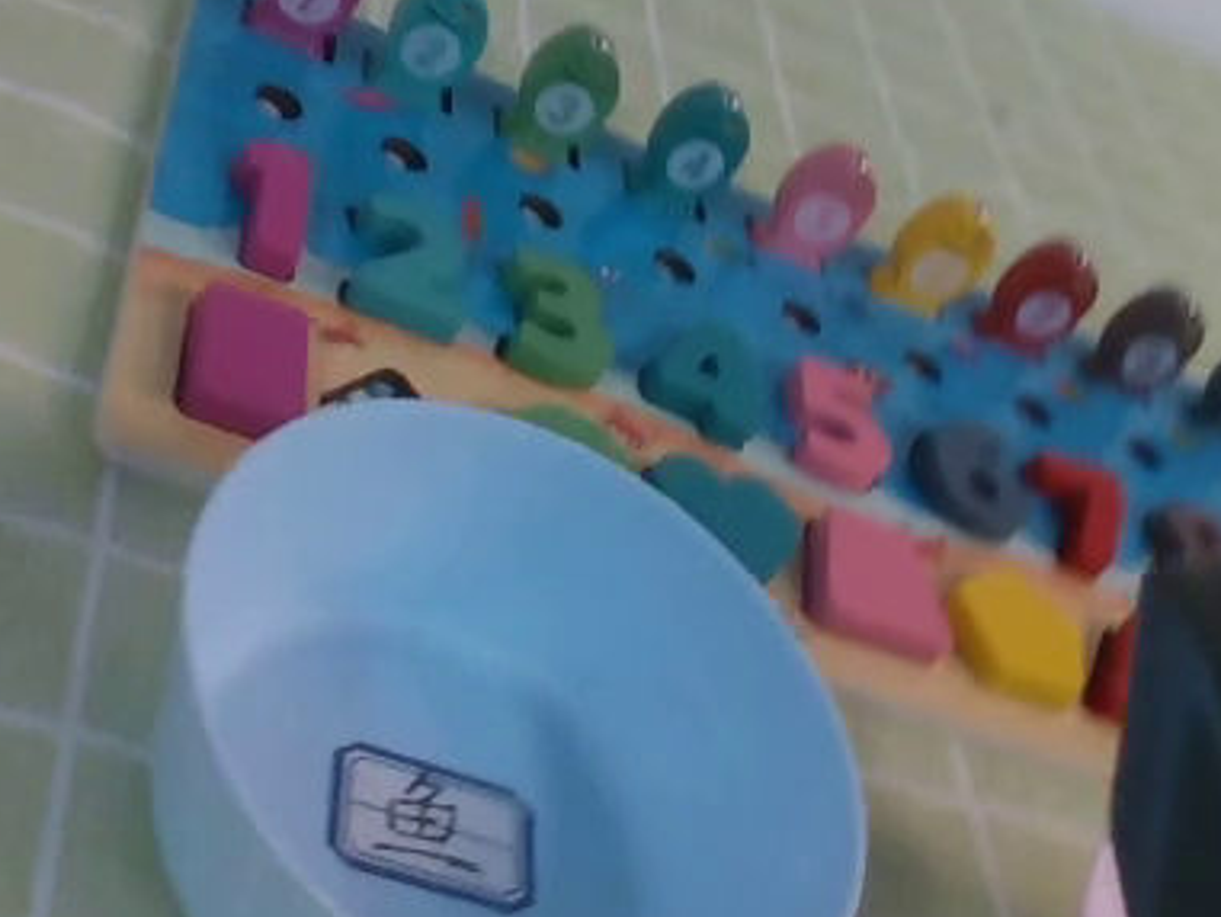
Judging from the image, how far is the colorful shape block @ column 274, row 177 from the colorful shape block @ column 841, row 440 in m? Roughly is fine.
0.15 meters.
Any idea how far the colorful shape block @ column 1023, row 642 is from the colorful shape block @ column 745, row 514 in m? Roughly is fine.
0.07 meters.
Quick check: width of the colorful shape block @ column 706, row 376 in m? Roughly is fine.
0.03 meters.
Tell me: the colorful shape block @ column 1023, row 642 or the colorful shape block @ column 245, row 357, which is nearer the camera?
The colorful shape block @ column 245, row 357.
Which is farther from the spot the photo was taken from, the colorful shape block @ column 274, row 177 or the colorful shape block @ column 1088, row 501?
The colorful shape block @ column 1088, row 501.
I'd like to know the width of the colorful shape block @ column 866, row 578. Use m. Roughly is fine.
0.03 meters.
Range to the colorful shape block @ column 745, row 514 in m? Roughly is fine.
0.42 meters.
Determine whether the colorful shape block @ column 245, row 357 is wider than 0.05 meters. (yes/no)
No.
